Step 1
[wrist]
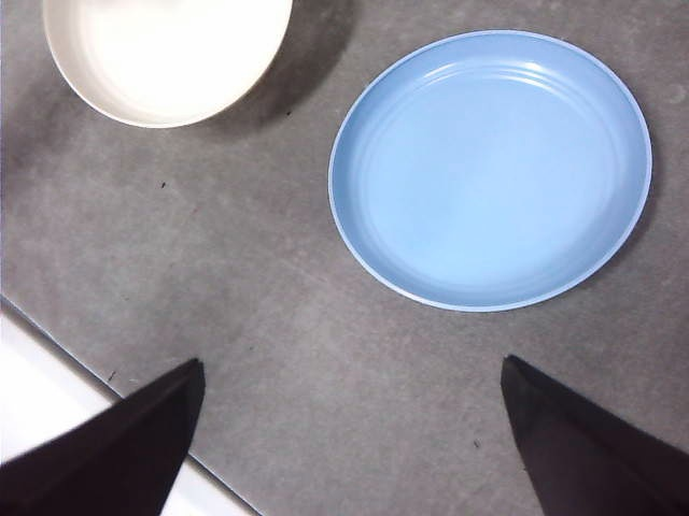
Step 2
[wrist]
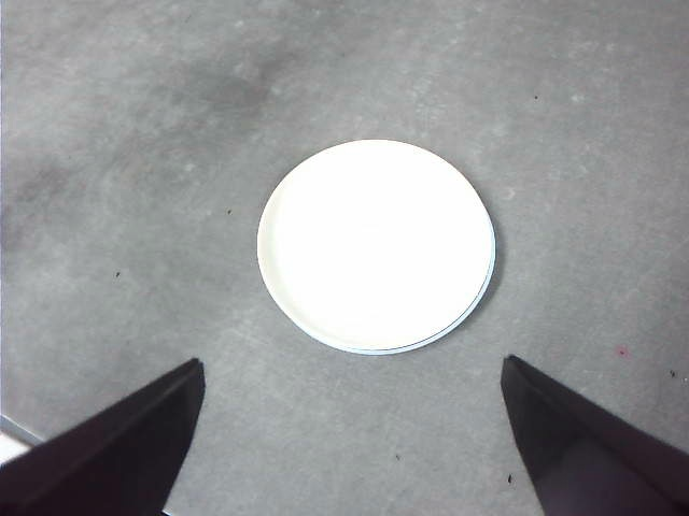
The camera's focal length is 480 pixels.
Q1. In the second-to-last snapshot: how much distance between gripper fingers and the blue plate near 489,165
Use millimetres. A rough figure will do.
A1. 245 mm

